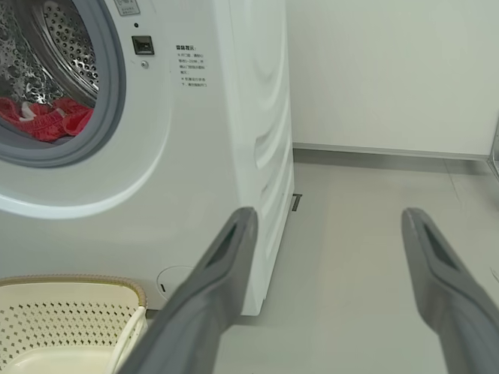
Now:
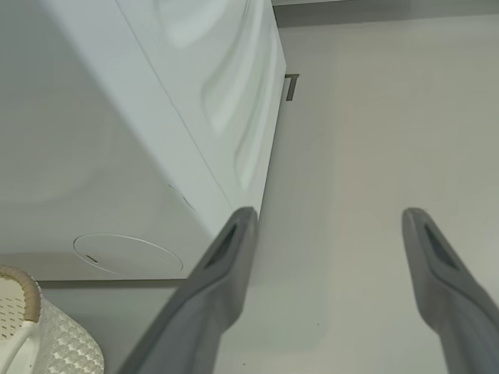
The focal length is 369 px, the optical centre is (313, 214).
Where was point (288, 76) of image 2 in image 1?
[294, 195]
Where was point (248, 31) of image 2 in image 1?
[281, 163]
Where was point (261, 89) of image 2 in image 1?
[282, 199]
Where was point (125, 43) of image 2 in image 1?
[246, 166]
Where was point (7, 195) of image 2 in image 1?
[142, 233]
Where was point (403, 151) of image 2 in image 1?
[373, 251]
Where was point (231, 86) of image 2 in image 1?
[271, 194]
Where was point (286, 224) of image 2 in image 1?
[290, 288]
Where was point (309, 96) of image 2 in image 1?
[310, 209]
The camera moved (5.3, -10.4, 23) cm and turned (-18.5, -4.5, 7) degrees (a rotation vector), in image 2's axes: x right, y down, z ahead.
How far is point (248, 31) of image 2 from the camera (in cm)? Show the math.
In image 1: (281, 163)
Lens distortion: small
With the camera's turn undone = (281, 163) rotated by (18.5, 4.5, -7) degrees = (294, 35)
Parallax in x = 294 - 248 = 46 px
Pixels from centre = 294 - 313 = -19 px
Depth = (focal length * move right - pixels from centre * move ahead) / parallax = (369 * 5.3 - (-19) * 23) / 46 = (1955.7 - (-437)) / 46 = 2392.7 / 46 = 52.0 cm
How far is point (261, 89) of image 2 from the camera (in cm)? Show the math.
In image 1: (282, 199)
Lens distortion: small
With the camera's turn undone = (282, 199) rotated by (18.5, 4.5, -7) degrees = (301, 77)
Parallax in x = 301 - 261 = 40 px
Pixels from centre = 301 - 313 = -12 px
Depth = (focal length * move right - pixels from centre * move ahead) / parallax = (369 * 5.3 - (-12) * 23) / 40 = (1955.7 - (-276)) / 40 = 2231.7 / 40 = 55.8 cm
